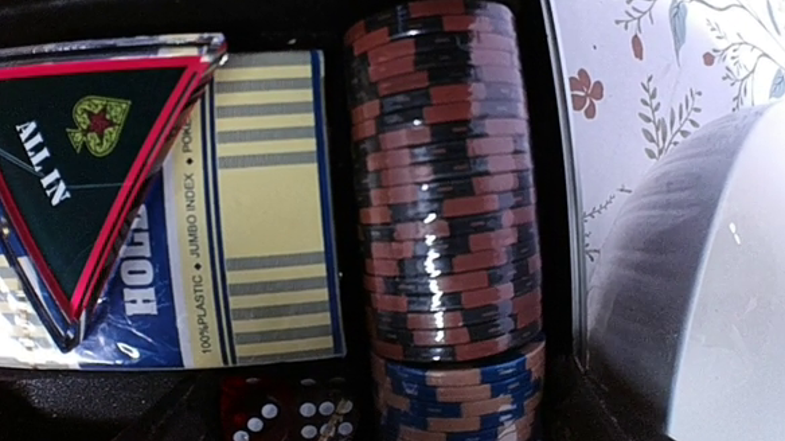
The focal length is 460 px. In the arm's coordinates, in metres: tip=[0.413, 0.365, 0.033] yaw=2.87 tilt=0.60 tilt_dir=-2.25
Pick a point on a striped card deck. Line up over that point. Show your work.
Striped card deck: at (249, 229)
Where the gripper would land: (384, 394)
Error right in the picture ≈ -0.027 m
Error up in the picture ≈ 0.038 m
Picture right, in the arm's axes = (cos(yaw), sin(yaw)) = (cos(2.87), sin(2.87)) = (-0.963, 0.268)
Picture up, in the arm's axes = (-sin(yaw), cos(yaw)) = (-0.268, -0.963)
Move = error right · picture right + error up · picture up = -0.027 · (-0.963, 0.268) + 0.038 · (-0.268, -0.963) = (0.016, -0.044) m
Goal = tip + move = (0.413, 0.365) + (0.016, -0.044) = (0.429, 0.321) m
Length of the move = √(0.016² + (-0.044)²) = 0.047 m
Lined up before the move (within 0.02 m)? 0.047 ≥ 0.02, so no
